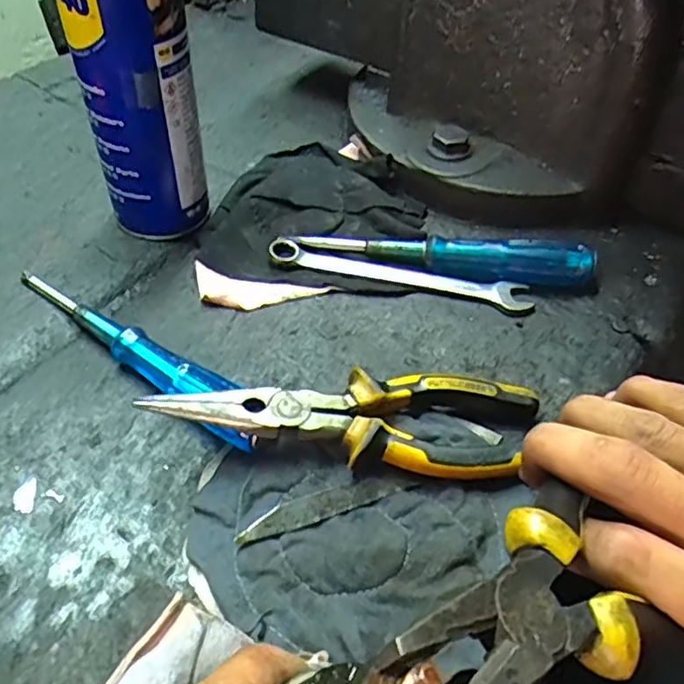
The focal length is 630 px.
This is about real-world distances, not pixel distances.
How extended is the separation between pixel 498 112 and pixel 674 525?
32.2 cm

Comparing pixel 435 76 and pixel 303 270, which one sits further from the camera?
pixel 435 76

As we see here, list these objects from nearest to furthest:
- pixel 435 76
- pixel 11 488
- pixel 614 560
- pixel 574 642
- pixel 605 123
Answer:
pixel 574 642
pixel 614 560
pixel 11 488
pixel 605 123
pixel 435 76

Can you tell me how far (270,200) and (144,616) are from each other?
273 mm

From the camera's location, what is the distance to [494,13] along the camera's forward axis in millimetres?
395

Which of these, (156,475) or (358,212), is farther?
(358,212)

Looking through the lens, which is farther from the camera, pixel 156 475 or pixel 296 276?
pixel 296 276

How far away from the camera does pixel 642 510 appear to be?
8.03 inches

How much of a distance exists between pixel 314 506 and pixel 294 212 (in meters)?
0.216

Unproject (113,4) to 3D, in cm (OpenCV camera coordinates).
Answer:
(-11.4, -16.9, 31.3)

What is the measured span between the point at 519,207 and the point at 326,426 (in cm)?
22.9

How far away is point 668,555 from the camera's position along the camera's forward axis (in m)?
0.197

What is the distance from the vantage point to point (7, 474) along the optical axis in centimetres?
30.5

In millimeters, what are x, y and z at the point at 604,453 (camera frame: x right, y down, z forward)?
(88, 37, 209)

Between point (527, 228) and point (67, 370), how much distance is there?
0.314 metres

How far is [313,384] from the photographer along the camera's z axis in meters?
0.350

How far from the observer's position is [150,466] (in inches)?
12.36

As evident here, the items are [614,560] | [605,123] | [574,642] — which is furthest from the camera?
[605,123]

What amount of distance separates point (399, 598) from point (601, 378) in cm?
17.7

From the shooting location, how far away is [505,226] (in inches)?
17.39

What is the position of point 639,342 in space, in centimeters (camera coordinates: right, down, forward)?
(18.0, 0.0, 37.8)

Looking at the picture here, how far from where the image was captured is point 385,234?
1.357 feet

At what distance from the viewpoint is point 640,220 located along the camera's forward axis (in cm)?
43.8
